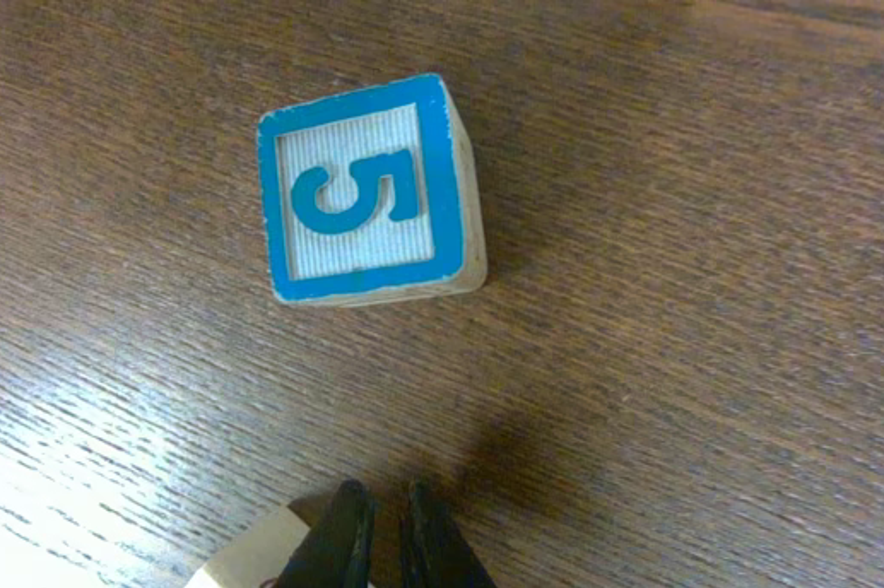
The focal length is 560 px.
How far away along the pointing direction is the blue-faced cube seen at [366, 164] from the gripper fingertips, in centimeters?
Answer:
1.1 centimeters along the approach axis.
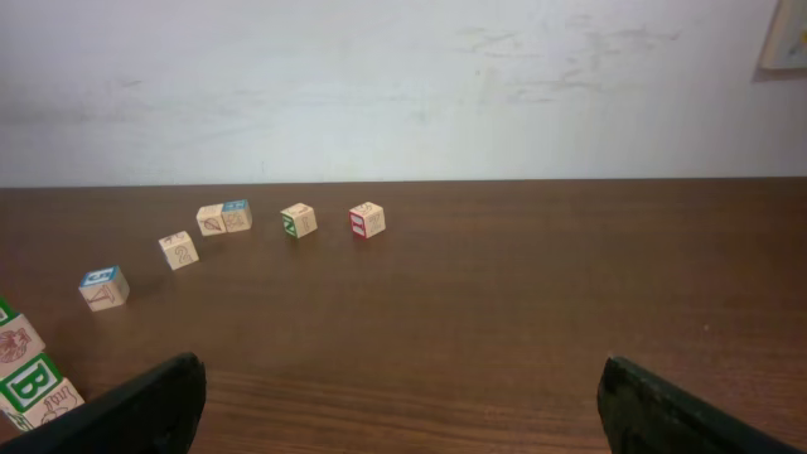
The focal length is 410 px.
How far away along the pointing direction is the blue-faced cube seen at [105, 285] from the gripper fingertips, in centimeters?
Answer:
26.7 centimeters along the approach axis.
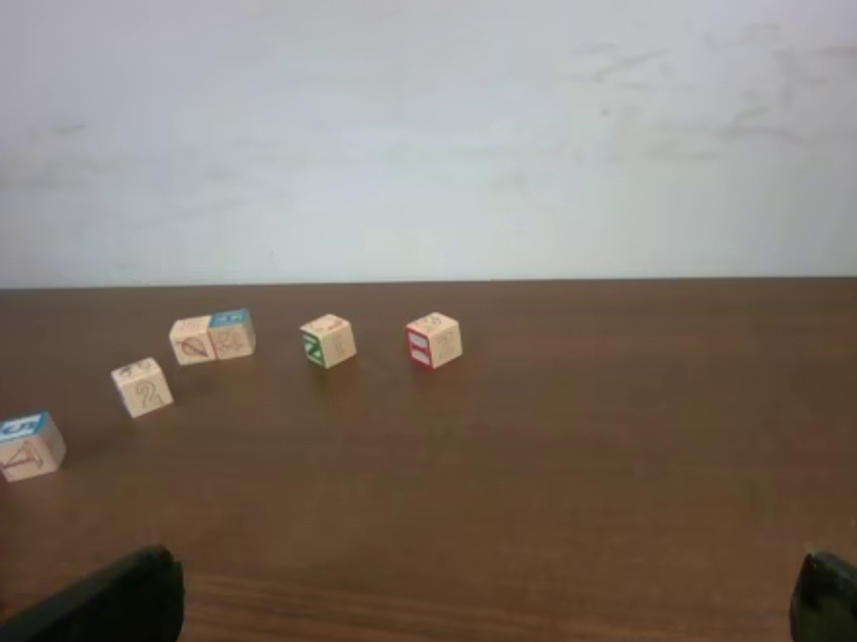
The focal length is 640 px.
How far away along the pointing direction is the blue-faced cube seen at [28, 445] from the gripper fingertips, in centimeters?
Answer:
26.8 centimeters along the approach axis.
